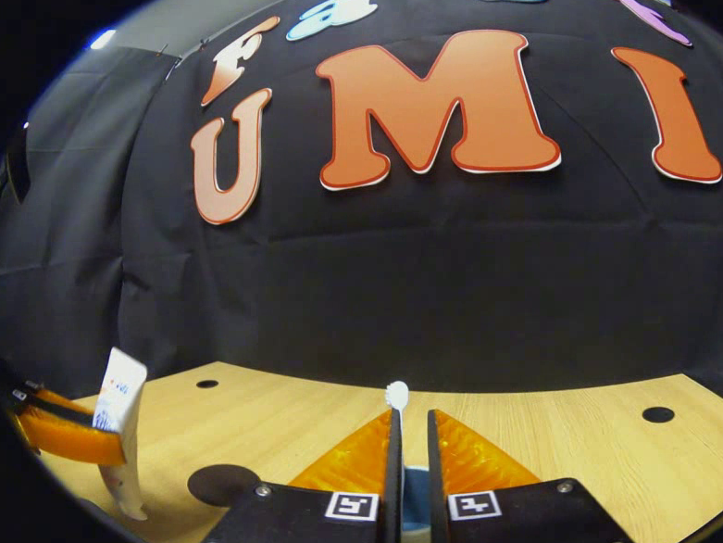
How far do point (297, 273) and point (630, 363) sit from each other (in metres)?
0.566

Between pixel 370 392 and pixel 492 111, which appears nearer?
pixel 492 111

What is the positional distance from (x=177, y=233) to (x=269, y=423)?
0.503m

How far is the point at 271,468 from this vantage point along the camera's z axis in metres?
0.260

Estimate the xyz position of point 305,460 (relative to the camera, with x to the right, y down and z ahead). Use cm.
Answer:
(-7.8, 24.9, 27.9)

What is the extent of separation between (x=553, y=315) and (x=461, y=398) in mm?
205

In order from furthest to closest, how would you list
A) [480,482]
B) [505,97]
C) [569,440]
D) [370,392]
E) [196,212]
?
[196,212], [370,392], [505,97], [569,440], [480,482]

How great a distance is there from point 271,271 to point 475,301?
33.9 centimetres

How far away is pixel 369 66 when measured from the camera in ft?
1.116

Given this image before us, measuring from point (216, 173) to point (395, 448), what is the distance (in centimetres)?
59.9

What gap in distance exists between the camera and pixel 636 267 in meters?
0.263

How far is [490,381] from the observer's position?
0.395 meters

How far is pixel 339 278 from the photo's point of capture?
1.474ft

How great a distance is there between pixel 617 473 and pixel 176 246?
0.868 m

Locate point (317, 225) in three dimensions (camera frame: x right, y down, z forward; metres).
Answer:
(-0.067, -0.078, 0.441)

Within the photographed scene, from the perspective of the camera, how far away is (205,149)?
1.711 ft

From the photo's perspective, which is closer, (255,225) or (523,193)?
(523,193)

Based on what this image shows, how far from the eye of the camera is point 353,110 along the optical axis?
36.9cm

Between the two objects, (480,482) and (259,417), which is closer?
(480,482)

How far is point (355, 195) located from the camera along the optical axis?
404 mm

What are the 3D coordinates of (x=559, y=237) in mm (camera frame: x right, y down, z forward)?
(242, -52, 305)

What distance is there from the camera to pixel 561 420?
277 millimetres

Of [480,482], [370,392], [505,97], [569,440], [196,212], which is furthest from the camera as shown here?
[196,212]
